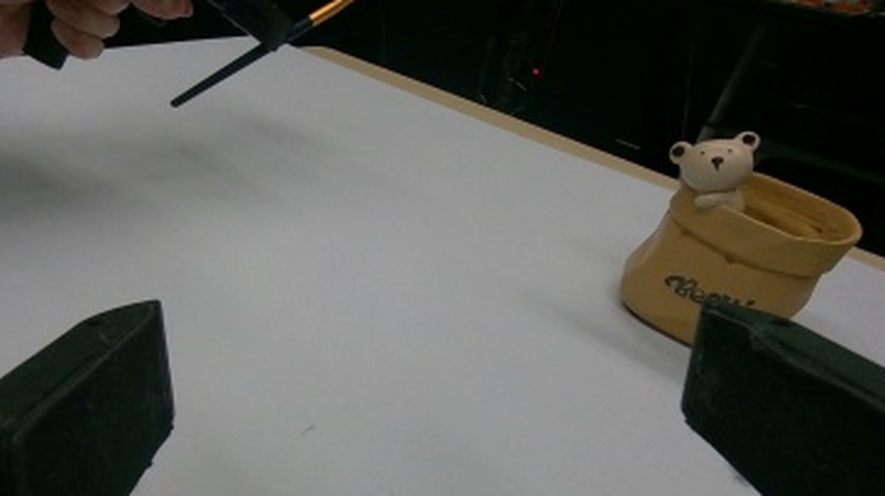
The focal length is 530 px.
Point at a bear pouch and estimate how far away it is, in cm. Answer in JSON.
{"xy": [734, 265], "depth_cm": 24.8}
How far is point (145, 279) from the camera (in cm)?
27.7
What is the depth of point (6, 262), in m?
0.276
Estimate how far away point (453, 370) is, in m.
0.250
